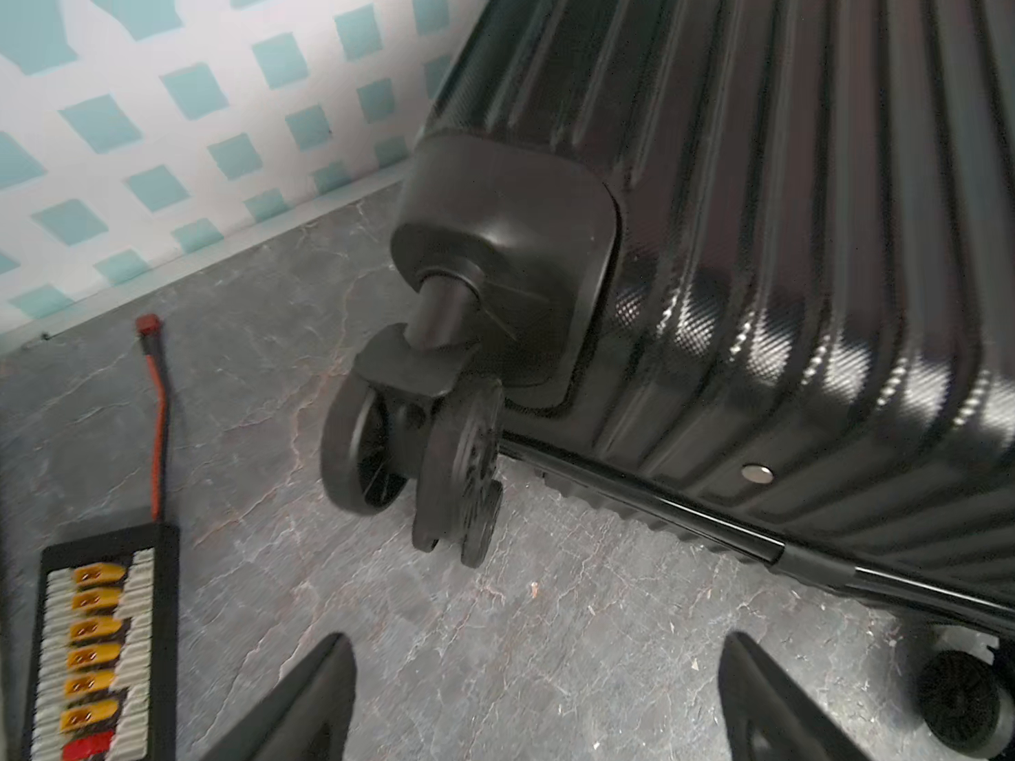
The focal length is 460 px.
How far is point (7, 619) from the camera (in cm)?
27.7
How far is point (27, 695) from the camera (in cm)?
25.4
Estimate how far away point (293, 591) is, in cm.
29.5
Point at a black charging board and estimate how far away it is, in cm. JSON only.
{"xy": [98, 724], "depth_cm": 25.1}
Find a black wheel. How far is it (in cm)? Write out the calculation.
Position in the image: (364, 486)
Endpoints: (337, 393), (374, 513)
Apparent span = √((374 - 337)² + (513 - 393)²) = 126 px
Real span ≈ 3.9 cm
Distance = focal length × real span / apparent span = 460 × 3.9 / 126 = 14.2 cm
